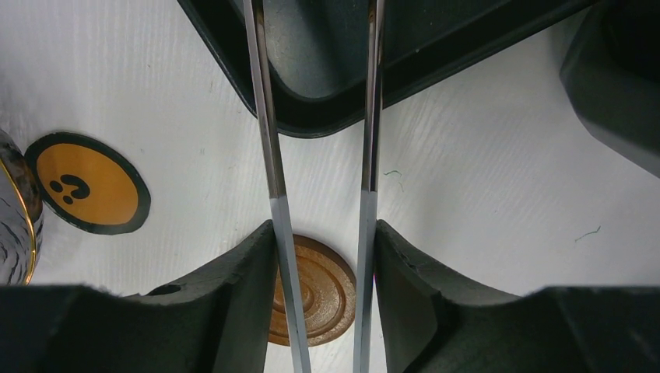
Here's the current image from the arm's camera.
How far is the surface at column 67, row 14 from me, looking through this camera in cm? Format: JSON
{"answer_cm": 19.1}
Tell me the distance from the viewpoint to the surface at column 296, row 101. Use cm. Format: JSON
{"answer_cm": 19.6}
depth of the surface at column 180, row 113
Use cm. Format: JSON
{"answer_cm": 21.1}
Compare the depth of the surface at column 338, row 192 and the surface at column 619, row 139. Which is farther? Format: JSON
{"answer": "surface at column 338, row 192"}
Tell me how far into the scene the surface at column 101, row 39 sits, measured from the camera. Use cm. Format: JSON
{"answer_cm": 19.5}
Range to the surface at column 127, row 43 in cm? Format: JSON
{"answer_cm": 19.5}
